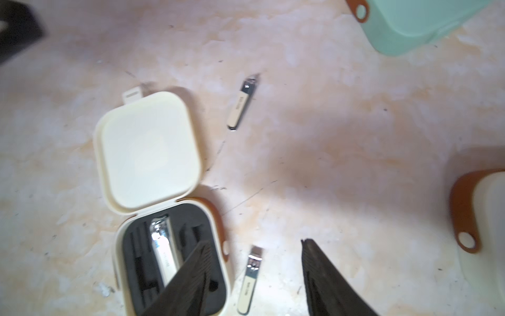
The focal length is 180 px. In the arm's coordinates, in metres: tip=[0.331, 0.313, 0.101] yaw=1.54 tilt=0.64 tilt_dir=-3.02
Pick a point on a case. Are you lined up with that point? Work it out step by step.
Case: pixel (144, 142)
Where the gripper would land, going straight down: (263, 224)
Offset right in the picture: about -0.134 m
Offset up in the picture: about 0.082 m
Picture right, in the arm's axes = (cos(yaw), sin(yaw)) = (cos(1.54), sin(1.54)) = (0.031, 1.000)
Picture up, in the arm's axes = (-sin(yaw), cos(yaw)) = (-1.000, 0.031)
Move = offset right * picture right + offset up * picture up = -0.134 * (0.031, 1.000) + 0.082 * (-1.000, 0.031) = (-0.086, -0.131) m
Goal = tip + move = (0.331, 0.313) + (-0.086, -0.131) = (0.245, 0.182) m
Length of the move = sqrt((-0.086)^2 + (-0.131)^2) = 0.157 m
Lined up (within 0.02 m)? 0.157 >= 0.02, so no
